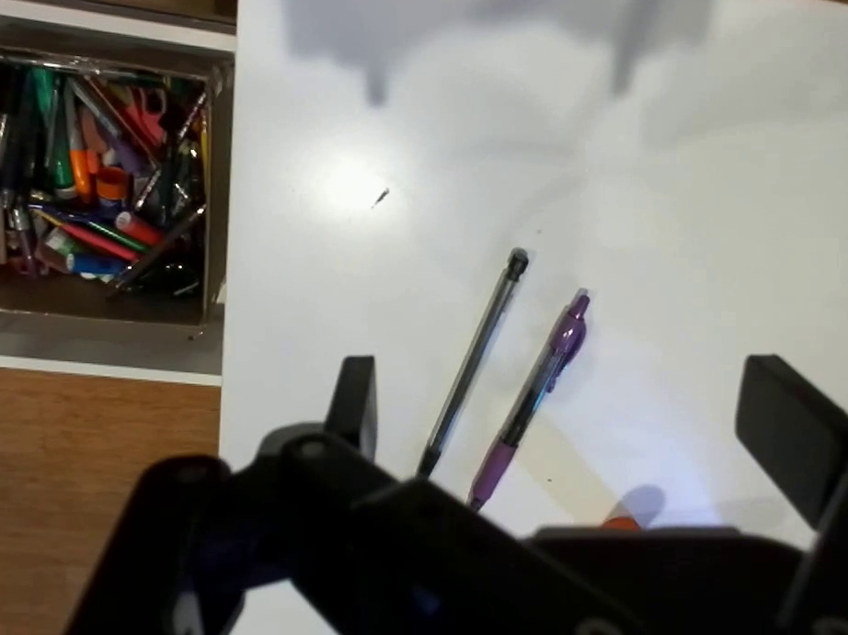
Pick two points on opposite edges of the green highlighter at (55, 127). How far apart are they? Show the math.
True size ≈ 11.6 cm
Opposite edges: (46, 69), (67, 198)
Size in pixels = √((67 − 46)² + (198 − 69)²) = 131 px
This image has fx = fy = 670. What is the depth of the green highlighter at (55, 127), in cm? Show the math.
Depth = focal length × true size ÷ size in pixels = 670 × 11.6 ÷ 131 = 59.3 cm
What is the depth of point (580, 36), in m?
0.267
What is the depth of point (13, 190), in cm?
59.9
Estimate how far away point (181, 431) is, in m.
1.247
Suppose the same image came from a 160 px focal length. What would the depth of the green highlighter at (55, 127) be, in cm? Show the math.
Depth = focal length × true size ÷ size in pixels = 160 × 11.6 ÷ 131 = 14.2 cm
